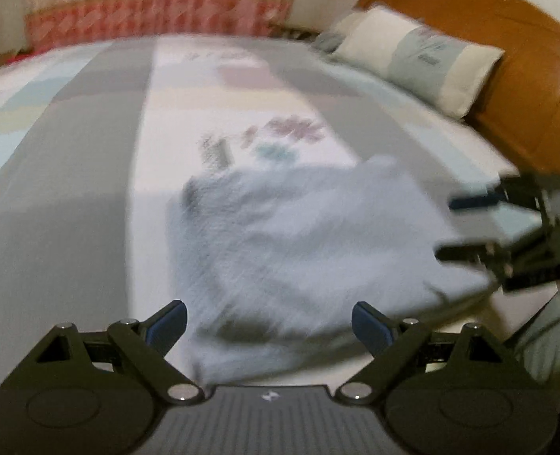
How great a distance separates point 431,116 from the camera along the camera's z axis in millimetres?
816

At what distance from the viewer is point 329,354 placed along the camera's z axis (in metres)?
0.21

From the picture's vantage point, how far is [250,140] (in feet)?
1.46

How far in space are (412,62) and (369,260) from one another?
3.189 ft

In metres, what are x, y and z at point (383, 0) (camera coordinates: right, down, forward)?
(0.601, -1.302, 1.232)

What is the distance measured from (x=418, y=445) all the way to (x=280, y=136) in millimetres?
481

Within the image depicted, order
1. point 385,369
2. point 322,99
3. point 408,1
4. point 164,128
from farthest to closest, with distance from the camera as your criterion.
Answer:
point 408,1 > point 322,99 > point 164,128 > point 385,369

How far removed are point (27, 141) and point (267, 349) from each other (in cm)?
50.3

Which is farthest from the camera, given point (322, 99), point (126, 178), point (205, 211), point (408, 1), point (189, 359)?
point (408, 1)

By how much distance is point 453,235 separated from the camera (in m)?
0.35

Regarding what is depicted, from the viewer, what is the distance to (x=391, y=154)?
20.33 inches

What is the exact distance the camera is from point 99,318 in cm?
19.7

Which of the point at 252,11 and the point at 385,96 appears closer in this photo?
the point at 385,96

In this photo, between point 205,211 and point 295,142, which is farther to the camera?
point 295,142

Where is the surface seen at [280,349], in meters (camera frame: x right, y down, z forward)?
(0.001, 0.086, 0.196)

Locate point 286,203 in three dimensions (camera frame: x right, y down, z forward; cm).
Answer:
(0.7, -2.3, 29.1)

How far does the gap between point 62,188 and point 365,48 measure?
117.1 centimetres

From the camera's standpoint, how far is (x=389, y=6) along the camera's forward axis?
1.20 m

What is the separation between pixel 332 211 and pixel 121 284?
217 millimetres

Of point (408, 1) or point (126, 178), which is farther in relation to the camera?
point (408, 1)

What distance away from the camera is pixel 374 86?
2.993 ft

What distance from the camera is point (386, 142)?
554 millimetres
